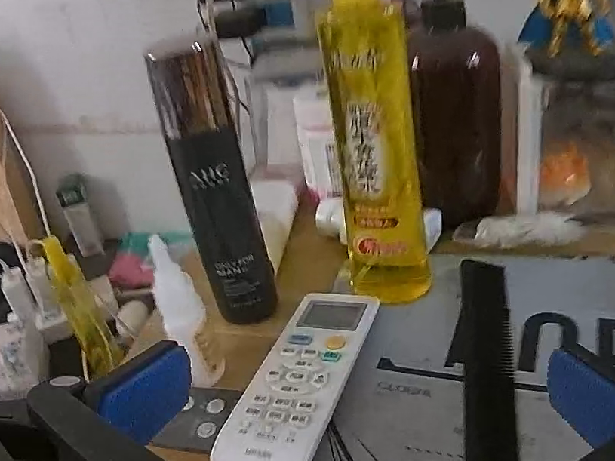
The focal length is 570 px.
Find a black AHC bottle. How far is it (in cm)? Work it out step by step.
Location: (212, 184)
Edges: (178, 189), (246, 173)
Size in the image = √((246 - 178)² + (189 - 173)²) = 70 px
True size ≈ 3.5 cm
Distance from the camera = focal length · true size / size in the image = 570 · 3.5 / 70 = 28.5 cm
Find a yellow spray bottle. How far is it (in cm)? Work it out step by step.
Location: (370, 146)
Edges: (331, 115), (410, 105)
Size in the image = √((410 - 331)² + (115 - 105)²) = 80 px
True size ≈ 3.8 cm
Distance from the camera = focal length · true size / size in the image = 570 · 3.8 / 80 = 27.1 cm
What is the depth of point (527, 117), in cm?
33.2
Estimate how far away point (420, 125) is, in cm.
34.3
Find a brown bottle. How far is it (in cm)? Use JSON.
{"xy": [453, 124], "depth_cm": 34.1}
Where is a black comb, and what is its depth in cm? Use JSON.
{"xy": [487, 380], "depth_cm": 26.1}
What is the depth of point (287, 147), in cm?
43.3
